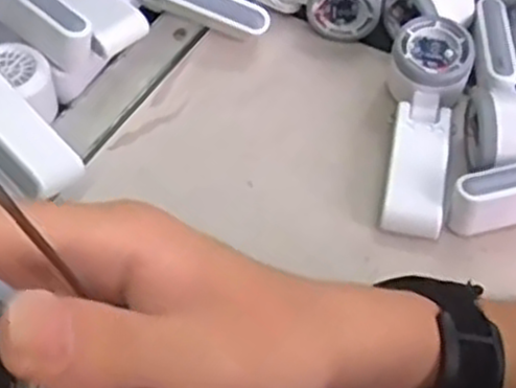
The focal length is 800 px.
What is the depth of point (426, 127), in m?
0.542
